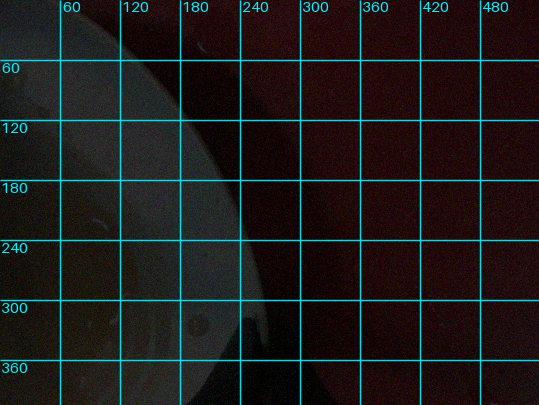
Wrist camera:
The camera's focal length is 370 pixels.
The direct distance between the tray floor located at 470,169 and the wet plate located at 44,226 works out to 120 mm.
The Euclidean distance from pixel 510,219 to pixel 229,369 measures 68 mm.
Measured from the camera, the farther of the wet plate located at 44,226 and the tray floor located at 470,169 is the wet plate.
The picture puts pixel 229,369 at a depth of 66 mm.
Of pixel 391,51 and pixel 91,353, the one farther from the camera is pixel 91,353.
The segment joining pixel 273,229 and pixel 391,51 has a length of 51 mm.
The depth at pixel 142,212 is 101 mm.
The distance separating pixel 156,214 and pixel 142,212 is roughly 4 mm.
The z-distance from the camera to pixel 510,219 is 82 mm.
